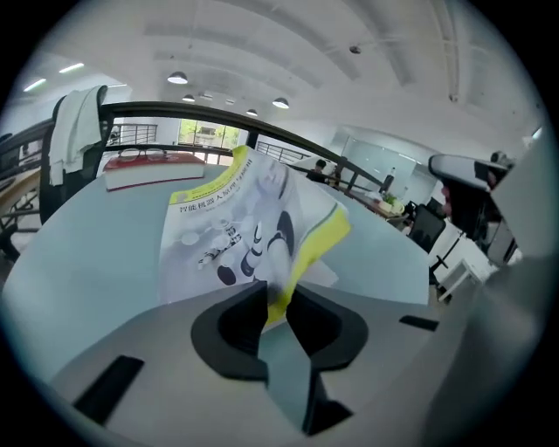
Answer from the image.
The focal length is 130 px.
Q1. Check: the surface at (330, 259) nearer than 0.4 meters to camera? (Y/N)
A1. Y

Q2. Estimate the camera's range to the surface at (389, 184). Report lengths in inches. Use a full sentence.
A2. Seen from the camera, the surface at (389, 184) lies at a depth of 94.5 inches.

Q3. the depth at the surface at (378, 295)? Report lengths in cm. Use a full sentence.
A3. Measured from the camera, the surface at (378, 295) is 17.3 centimeters away.

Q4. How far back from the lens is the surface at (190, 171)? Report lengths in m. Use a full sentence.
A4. From where the picture was taken, the surface at (190, 171) is about 0.336 meters away.

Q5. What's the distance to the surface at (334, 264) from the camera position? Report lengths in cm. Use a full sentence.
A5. In this image, the depth of the surface at (334, 264) is roughly 21.6 centimeters.

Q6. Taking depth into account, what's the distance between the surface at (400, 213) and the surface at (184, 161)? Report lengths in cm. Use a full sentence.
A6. From the surface at (400, 213) to the surface at (184, 161) it is 177.8 centimeters.

